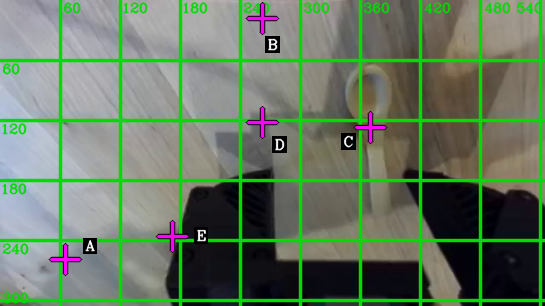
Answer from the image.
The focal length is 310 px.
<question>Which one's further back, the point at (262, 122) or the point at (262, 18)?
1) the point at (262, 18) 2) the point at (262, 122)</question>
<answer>2</answer>
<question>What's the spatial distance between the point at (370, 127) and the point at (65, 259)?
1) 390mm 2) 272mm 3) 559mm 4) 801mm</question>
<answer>2</answer>
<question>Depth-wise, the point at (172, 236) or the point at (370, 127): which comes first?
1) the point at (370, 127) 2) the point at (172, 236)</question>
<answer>1</answer>
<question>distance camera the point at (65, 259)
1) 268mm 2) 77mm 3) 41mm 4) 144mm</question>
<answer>1</answer>
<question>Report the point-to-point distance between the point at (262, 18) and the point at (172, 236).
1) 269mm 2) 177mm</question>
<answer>2</answer>
